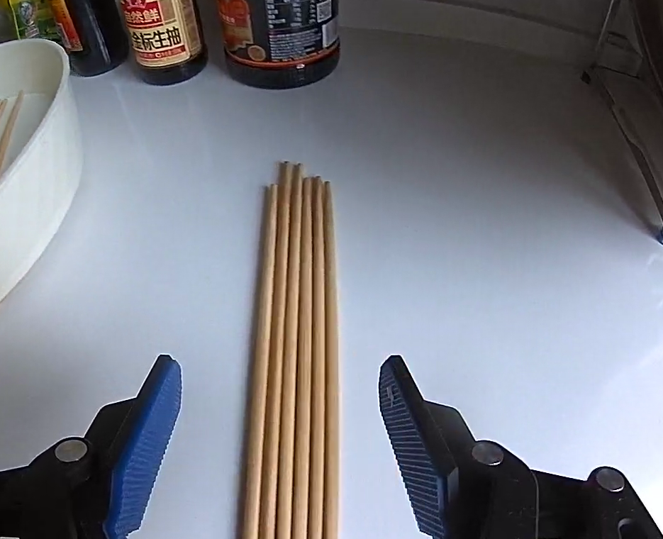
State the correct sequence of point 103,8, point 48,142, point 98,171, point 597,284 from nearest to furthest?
1. point 48,142
2. point 597,284
3. point 98,171
4. point 103,8

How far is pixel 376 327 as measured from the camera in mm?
232

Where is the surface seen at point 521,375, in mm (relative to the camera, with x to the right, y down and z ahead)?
(105, 57, 218)

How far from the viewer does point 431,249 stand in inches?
10.24

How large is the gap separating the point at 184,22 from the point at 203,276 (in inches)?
8.77

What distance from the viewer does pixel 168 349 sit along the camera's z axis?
0.220 meters

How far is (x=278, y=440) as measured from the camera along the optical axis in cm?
19.5

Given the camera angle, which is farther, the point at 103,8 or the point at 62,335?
the point at 103,8

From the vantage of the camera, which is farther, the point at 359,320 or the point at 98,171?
the point at 98,171

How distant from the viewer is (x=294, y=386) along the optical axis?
0.210 m

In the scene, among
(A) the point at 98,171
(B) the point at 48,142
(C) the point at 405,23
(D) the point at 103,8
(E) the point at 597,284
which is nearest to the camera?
(B) the point at 48,142

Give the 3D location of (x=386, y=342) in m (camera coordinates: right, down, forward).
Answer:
(0.030, 0.039, 0.227)

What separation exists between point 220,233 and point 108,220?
0.084 meters

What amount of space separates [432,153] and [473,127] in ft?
0.175

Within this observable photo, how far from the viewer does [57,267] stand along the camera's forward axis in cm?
24.5

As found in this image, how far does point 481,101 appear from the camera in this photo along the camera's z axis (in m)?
0.344

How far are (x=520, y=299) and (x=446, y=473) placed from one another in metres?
0.194

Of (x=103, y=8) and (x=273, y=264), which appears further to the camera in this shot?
(x=103, y=8)

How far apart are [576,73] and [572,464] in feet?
1.303

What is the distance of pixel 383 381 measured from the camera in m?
0.118

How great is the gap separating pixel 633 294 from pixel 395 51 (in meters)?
0.300

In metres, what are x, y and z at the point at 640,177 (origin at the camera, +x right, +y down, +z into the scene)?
(0.276, -0.078, 0.308)

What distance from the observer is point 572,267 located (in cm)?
25.7
